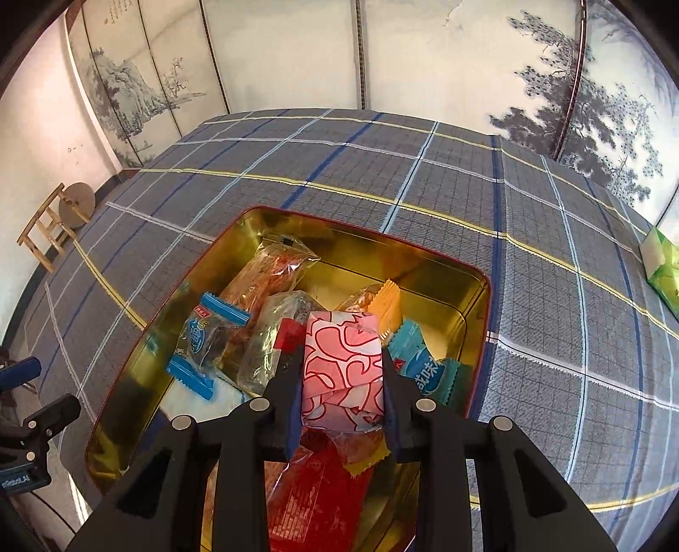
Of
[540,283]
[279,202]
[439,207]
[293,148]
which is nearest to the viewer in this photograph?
[540,283]

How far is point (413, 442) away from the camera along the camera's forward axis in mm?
63

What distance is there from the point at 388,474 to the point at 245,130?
551mm

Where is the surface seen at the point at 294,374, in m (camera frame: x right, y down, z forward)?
(-0.017, 0.032, 0.092)

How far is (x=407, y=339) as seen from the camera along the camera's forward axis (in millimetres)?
136

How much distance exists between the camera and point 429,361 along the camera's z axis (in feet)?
0.407

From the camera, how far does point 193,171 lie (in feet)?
1.126

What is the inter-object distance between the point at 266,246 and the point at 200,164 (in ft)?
0.969

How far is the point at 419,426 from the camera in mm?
69

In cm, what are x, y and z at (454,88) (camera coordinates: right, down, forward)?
(25.5, -44.7, 41.7)

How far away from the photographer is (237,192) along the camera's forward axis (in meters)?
0.285

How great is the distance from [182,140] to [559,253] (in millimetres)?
739

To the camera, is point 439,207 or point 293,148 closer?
point 439,207

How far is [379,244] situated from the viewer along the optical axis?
160 millimetres

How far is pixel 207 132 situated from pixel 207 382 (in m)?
0.574

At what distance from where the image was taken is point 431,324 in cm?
17.1

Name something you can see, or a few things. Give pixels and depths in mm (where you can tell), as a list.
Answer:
- nearly full tin [425,255]: 148 mm
- green pack [662,272]
- pink-and-white wrapped snack [342,365]: 96 mm

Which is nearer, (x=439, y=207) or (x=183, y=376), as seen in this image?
(x=183, y=376)
